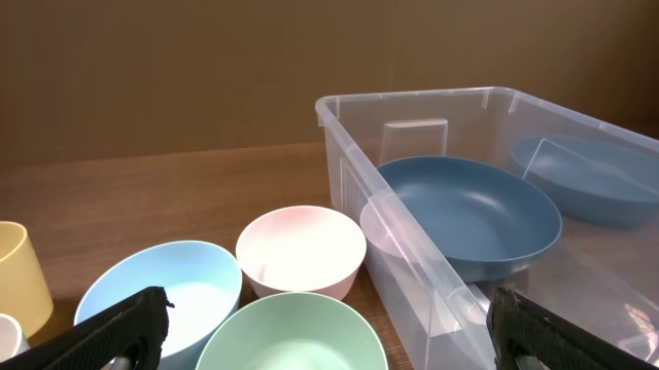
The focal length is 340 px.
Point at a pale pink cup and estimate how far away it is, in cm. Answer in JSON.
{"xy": [301, 247], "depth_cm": 35.8}
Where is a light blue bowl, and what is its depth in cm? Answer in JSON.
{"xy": [188, 266], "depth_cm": 31.3}
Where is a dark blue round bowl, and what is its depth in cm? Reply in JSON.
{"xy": [488, 217], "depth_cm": 37.4}
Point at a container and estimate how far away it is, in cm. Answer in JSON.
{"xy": [591, 279], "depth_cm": 33.1}
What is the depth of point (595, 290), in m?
0.318
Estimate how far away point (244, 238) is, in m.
0.317
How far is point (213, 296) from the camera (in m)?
0.309
